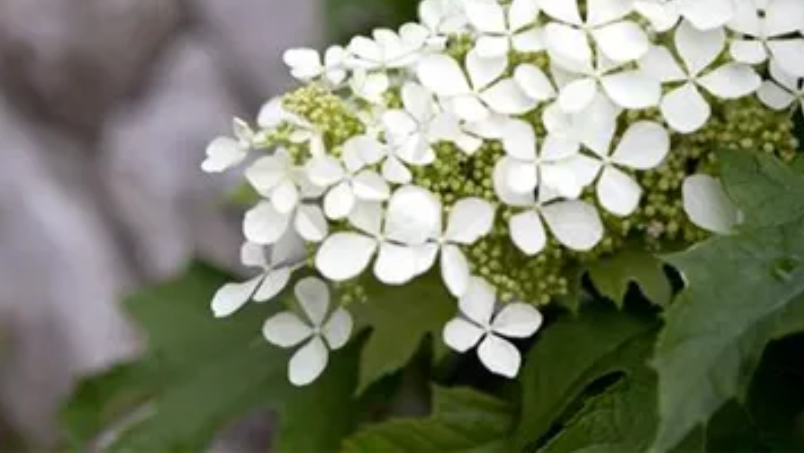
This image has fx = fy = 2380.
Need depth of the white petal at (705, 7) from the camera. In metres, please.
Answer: 0.567m
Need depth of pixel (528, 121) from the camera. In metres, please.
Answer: 0.567m
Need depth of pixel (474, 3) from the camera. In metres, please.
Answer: 0.573m
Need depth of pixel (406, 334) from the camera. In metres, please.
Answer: 0.595m
